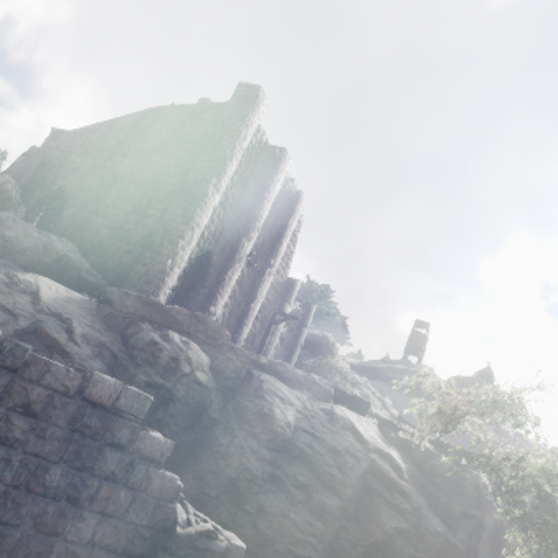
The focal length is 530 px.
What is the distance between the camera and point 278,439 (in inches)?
641

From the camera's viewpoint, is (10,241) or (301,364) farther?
(301,364)

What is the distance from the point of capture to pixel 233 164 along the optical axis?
1010 inches

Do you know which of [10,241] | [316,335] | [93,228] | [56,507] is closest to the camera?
[56,507]

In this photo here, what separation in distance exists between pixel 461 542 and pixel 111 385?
13799mm

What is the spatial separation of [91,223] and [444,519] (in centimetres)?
1902

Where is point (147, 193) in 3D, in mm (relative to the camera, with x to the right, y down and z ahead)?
(-6044, -4119, 25359)

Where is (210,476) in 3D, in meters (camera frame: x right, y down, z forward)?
(-1.85, 5.53, 16.40)

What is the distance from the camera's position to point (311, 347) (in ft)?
168

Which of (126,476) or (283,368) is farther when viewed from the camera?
(283,368)

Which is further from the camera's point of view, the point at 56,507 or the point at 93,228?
the point at 93,228

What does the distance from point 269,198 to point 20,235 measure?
45.8 ft

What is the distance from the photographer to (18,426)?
317 inches

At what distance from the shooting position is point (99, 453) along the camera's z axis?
866cm

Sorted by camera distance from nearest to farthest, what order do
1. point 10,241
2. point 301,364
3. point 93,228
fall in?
point 10,241 < point 93,228 < point 301,364

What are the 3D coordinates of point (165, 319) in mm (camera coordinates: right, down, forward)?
(-3796, 1265, 19192)

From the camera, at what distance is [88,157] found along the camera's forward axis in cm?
2733

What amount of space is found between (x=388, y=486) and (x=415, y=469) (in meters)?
2.05

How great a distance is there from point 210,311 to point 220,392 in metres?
9.54

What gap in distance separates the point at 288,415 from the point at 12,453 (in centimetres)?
1005

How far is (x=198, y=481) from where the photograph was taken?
16564 mm

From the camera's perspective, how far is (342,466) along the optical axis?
1681 cm

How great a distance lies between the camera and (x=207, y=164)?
24820 millimetres
